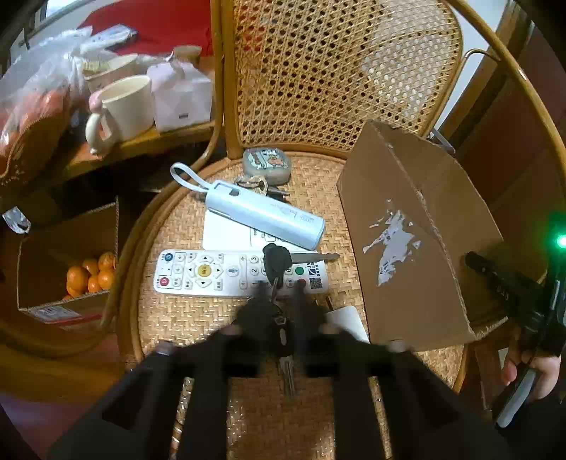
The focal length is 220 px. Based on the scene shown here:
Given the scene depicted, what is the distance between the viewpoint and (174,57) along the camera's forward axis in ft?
1.16

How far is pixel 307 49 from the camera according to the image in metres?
0.20

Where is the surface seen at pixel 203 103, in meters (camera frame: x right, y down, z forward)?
(-0.119, -0.199, 0.281)

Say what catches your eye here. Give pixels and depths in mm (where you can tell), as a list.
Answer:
- round grey tin (267,165): 247 mm
- woven chair seat (198,318): 166 mm
- cream mug (123,105): 216 mm
- white remote (212,273): 172 mm
- black-headed key (283,258)

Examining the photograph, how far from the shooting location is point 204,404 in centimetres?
4.3

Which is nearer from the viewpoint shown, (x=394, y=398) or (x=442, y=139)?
(x=394, y=398)

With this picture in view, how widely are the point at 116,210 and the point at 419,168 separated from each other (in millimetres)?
534

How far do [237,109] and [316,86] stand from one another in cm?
11.0

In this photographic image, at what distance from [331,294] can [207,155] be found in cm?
23.1

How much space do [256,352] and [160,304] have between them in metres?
0.14

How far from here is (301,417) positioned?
0.427 feet

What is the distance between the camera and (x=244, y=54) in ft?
0.62

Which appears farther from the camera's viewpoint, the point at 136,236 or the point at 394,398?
the point at 136,236

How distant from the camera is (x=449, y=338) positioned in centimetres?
10.1

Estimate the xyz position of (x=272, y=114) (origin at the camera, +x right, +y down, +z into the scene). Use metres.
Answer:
(-0.011, -0.156, 0.263)

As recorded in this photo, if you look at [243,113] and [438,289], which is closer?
[438,289]

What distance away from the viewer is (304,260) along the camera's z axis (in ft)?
0.62

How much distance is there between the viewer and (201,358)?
6.4 centimetres
